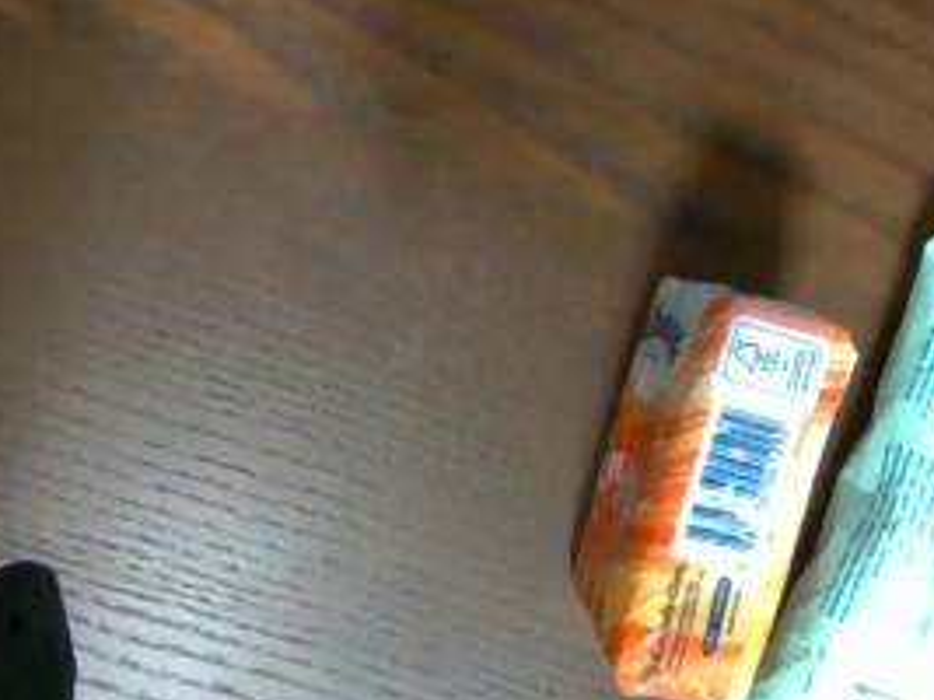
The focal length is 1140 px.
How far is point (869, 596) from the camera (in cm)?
23.6
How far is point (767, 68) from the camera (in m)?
0.256
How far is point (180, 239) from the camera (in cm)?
24.4
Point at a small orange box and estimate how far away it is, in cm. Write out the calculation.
Pixel: (739, 369)
Edge pixels: (639, 693), (762, 302)
Apparent span = √((762 - 639)² + (693 - 302)²) = 410 px
True span ≈ 7.4 cm
Distance = focal length × true span / apparent span = 1140 × 7.4 / 410 = 20.6 cm
